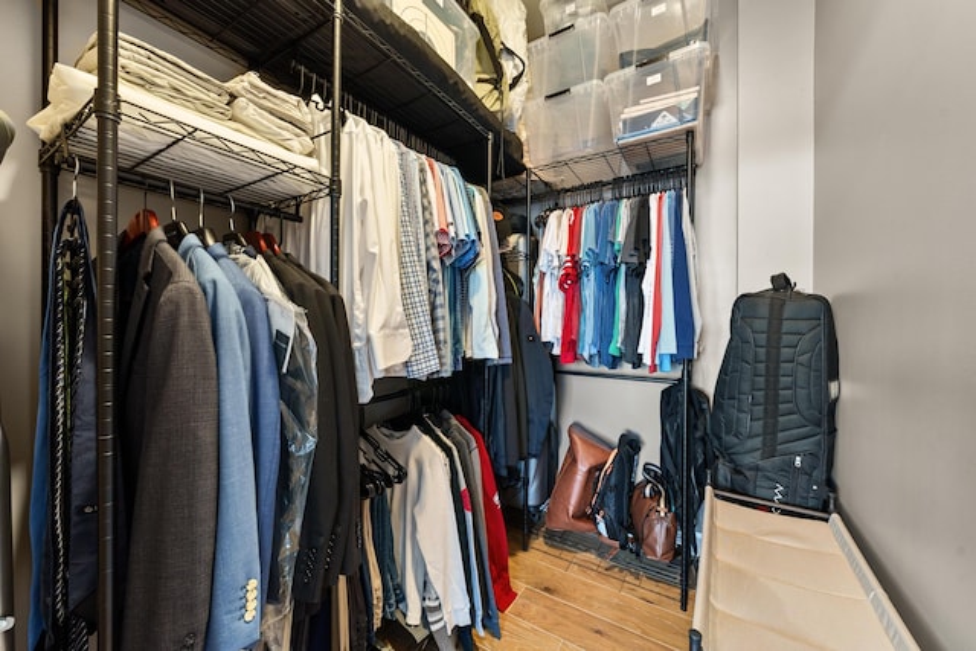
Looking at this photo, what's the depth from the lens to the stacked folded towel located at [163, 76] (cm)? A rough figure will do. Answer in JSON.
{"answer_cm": 89}
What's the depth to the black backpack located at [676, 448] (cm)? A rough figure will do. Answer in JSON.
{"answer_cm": 181}
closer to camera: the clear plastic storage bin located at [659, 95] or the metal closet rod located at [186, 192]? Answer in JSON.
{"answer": "metal closet rod"}
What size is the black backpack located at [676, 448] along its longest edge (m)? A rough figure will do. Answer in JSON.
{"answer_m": 0.73}
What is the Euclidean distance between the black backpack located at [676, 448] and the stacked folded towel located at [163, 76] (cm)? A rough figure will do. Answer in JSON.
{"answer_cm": 202}
